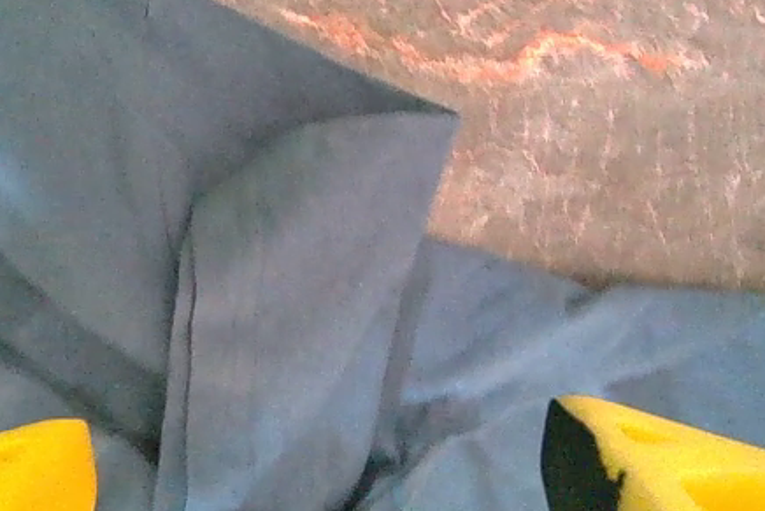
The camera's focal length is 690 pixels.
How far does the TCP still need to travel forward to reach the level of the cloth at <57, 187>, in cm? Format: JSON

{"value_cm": 10.4}

